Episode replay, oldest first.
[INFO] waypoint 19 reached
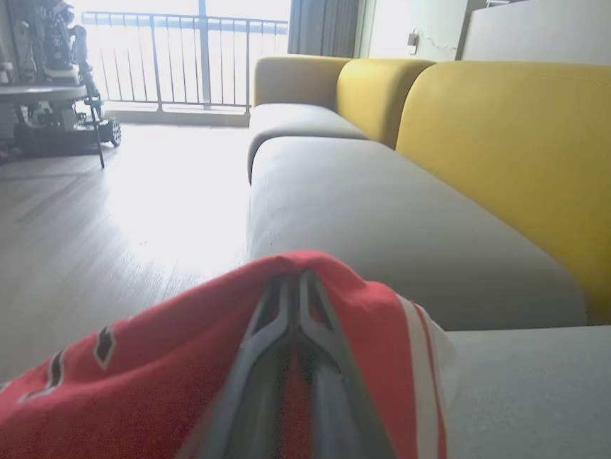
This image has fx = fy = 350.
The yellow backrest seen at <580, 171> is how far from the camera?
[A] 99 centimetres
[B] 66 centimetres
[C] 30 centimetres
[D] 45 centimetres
B
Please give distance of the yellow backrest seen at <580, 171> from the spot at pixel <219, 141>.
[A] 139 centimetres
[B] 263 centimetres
B
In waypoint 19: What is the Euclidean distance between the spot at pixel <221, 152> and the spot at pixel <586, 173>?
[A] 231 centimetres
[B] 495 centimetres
A
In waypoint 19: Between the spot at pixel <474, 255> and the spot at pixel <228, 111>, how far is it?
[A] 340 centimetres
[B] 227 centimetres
A
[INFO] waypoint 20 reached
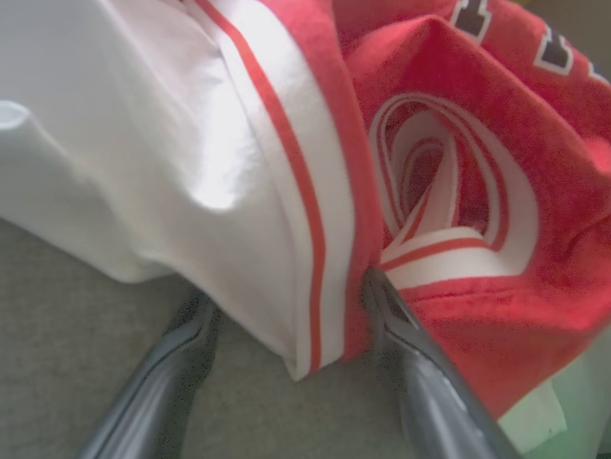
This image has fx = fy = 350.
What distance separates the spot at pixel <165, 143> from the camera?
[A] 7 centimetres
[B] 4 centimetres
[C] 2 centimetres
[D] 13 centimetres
A
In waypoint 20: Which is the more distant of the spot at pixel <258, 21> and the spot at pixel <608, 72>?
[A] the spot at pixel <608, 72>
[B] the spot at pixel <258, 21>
A
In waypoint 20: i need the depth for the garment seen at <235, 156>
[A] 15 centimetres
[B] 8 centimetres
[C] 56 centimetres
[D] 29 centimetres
B
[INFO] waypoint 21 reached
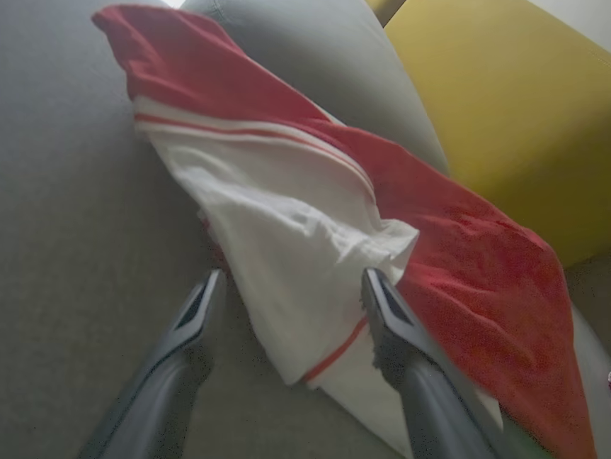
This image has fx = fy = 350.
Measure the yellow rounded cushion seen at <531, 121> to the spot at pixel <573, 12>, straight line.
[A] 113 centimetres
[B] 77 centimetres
B
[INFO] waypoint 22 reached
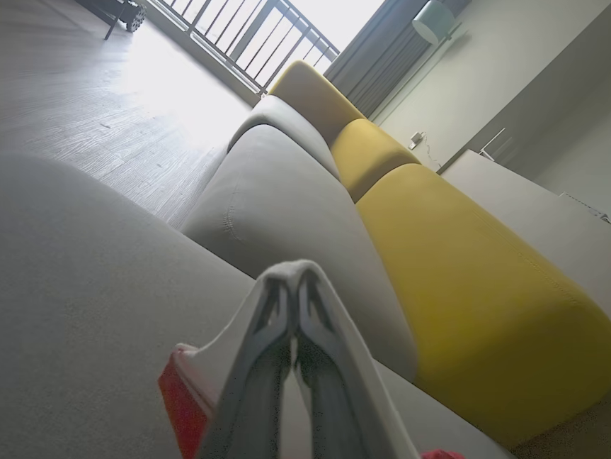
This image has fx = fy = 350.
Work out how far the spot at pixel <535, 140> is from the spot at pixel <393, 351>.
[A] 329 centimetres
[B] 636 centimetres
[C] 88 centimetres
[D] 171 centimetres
D
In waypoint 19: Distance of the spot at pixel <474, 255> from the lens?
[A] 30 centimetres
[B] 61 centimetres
B
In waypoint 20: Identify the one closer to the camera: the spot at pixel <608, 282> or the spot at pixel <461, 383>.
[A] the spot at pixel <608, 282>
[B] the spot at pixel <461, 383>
B
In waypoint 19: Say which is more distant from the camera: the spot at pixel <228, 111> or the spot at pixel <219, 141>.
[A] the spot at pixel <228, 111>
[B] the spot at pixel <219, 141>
A
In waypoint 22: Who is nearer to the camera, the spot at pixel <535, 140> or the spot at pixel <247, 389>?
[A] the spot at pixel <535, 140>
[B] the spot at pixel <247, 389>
B
